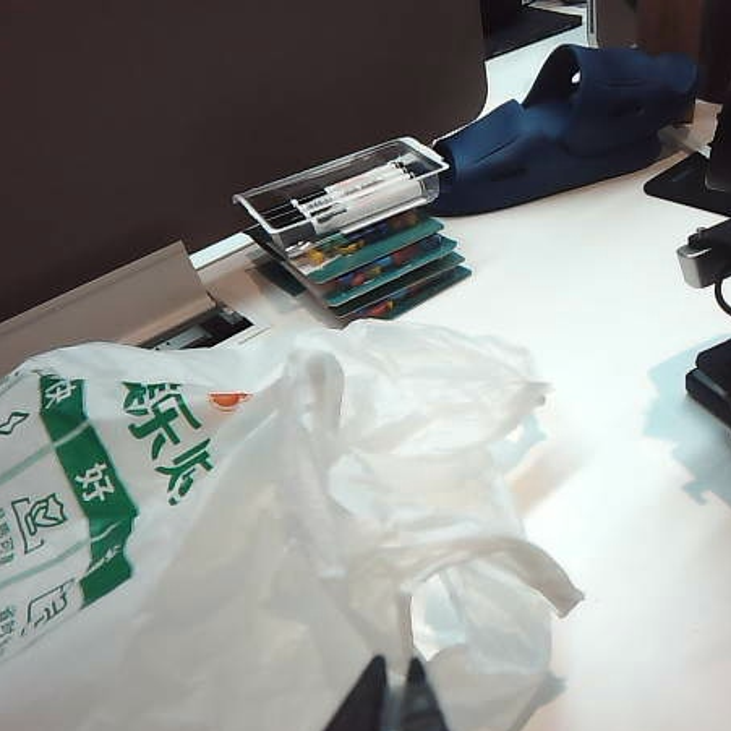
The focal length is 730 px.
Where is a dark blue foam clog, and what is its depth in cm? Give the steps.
Position in the image: (590, 117)
Endpoints: (543, 66), (577, 185)
Size in pixels = sqrt((577 - 543)^2 + (185 - 66)^2) = 124 px
Physical size ≈ 13.0 cm
Depth = focal length * physical size / size in pixels = 730 * 13.0 / 124 = 76.5 cm
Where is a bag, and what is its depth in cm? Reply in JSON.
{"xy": [187, 538], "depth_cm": 27.3}
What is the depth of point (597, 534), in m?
0.421
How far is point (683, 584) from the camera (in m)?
0.388
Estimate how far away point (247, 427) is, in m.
0.301
